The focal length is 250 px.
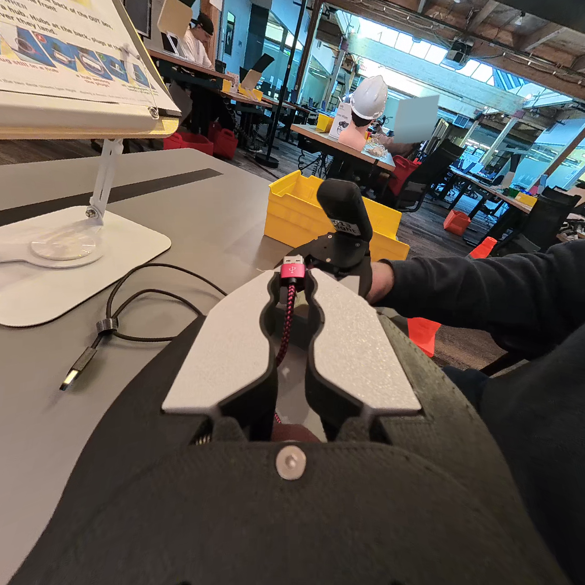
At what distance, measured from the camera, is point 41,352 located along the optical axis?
0.22 meters

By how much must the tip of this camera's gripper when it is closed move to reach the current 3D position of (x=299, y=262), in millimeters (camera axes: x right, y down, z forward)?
(4, -8, 4)

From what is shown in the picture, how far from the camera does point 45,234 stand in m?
0.32

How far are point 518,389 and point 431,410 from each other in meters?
0.32

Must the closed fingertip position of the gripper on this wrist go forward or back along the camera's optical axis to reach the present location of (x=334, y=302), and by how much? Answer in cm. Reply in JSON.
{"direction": "back", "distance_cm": 4.2}

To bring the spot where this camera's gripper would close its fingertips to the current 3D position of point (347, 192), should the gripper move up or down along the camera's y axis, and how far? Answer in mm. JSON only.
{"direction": "up", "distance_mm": 90}

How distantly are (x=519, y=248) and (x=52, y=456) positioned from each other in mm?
3000

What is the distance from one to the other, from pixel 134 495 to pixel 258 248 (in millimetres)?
447

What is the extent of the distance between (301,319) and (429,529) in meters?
0.23

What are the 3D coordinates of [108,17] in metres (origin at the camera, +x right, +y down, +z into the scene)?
(-0.212, -0.317, 0.283)

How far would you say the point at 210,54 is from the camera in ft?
11.44

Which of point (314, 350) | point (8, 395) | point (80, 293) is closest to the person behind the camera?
point (314, 350)

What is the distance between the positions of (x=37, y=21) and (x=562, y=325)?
66.7 centimetres

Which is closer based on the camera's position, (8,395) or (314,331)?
(314,331)

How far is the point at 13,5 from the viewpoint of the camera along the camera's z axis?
20.6 centimetres

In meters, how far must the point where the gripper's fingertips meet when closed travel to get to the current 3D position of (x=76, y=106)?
0.25

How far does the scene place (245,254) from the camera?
0.45 m

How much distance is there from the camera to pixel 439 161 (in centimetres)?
216.7

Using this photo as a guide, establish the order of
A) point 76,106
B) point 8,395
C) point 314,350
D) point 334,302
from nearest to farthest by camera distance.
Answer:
1. point 314,350
2. point 334,302
3. point 8,395
4. point 76,106

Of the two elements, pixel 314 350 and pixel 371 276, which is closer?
pixel 314 350

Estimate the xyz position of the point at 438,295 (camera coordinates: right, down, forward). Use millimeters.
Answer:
(213, 5, 359)

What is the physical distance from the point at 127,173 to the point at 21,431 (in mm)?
550

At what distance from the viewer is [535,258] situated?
0.35 m

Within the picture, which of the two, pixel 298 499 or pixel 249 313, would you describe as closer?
pixel 298 499

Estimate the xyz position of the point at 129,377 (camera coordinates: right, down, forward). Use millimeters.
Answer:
(-153, 80, 230)

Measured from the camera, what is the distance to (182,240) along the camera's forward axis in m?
0.42

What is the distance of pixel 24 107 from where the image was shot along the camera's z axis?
185 mm
